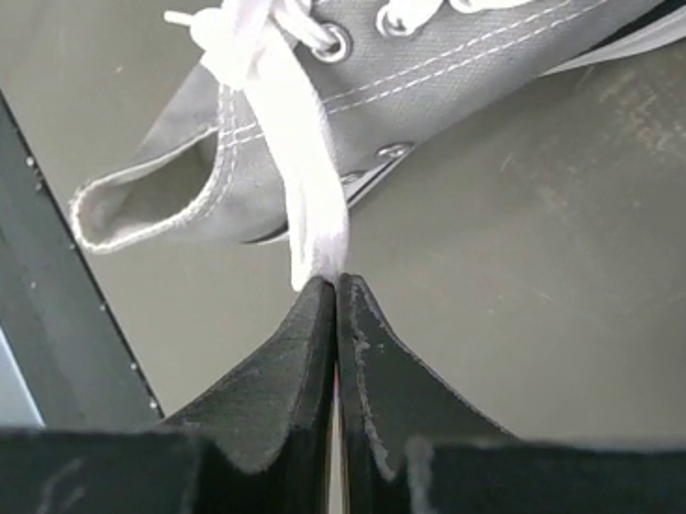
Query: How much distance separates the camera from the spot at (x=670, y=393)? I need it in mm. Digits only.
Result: 190
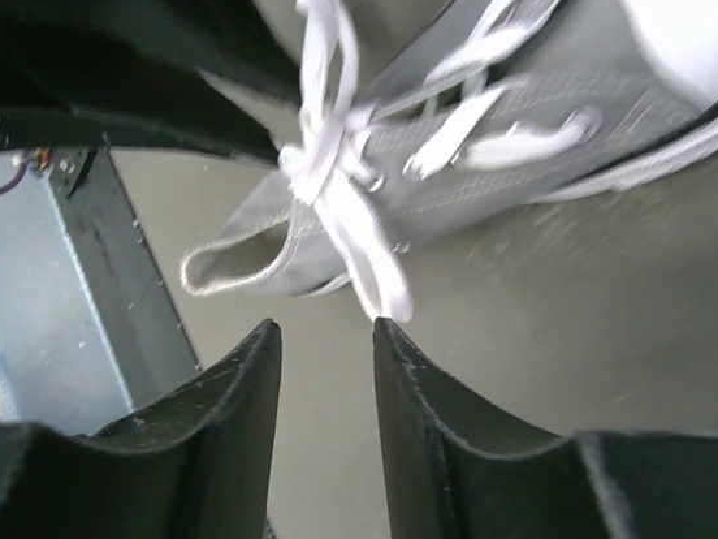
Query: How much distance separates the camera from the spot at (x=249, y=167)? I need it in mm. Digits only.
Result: 306
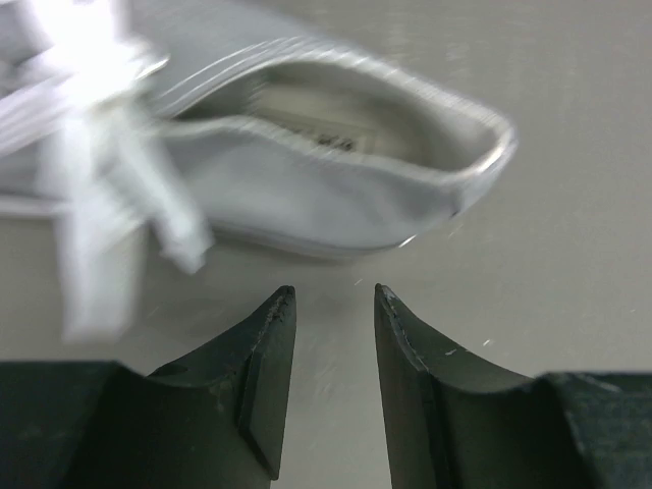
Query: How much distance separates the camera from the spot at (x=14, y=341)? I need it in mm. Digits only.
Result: 160
